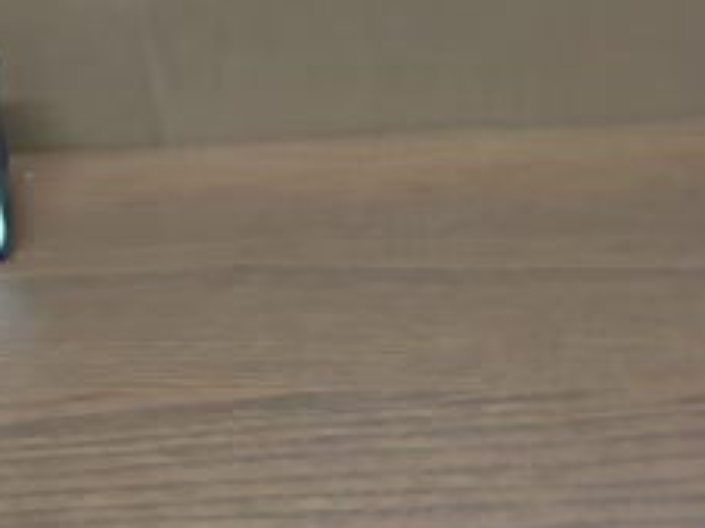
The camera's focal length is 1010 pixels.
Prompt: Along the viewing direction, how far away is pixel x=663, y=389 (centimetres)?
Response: 40.6 cm or so.

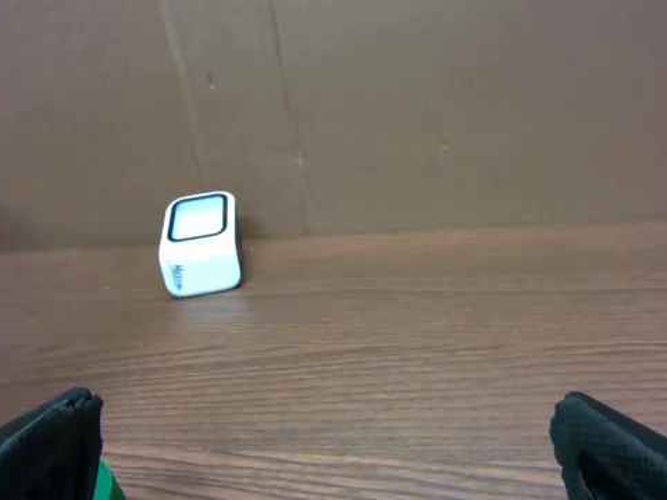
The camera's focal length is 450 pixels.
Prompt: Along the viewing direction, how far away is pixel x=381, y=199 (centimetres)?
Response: 61.7 cm or so.

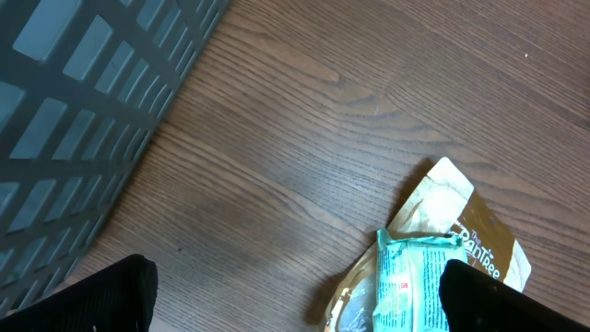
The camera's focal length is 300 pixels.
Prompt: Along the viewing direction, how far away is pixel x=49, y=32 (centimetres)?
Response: 10.5 cm or so.

